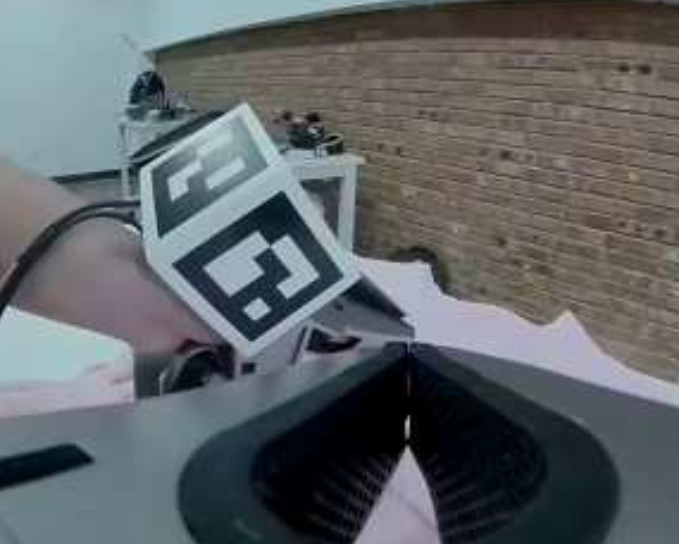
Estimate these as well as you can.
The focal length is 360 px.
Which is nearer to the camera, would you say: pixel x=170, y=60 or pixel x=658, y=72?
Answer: pixel x=658, y=72
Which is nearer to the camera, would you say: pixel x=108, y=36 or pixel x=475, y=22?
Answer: pixel x=475, y=22
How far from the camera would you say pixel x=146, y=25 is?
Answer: 314 centimetres
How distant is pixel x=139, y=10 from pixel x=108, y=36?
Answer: 45 centimetres
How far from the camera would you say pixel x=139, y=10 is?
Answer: 311 centimetres
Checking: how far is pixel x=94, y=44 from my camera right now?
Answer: 302 centimetres
